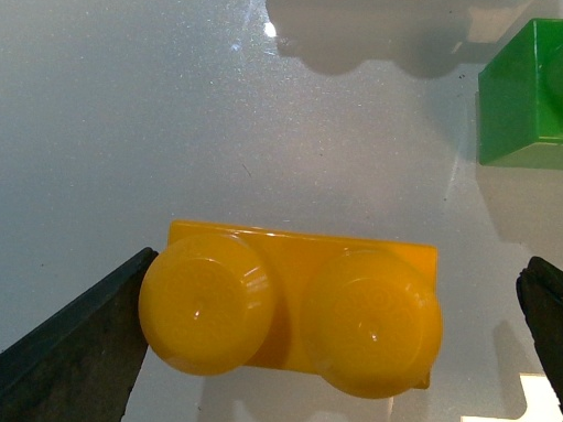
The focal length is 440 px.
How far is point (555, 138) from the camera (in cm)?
10.1
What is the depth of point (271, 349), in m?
0.09
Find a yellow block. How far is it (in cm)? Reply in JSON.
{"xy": [339, 309], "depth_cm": 7.6}
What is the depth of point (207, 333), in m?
0.08
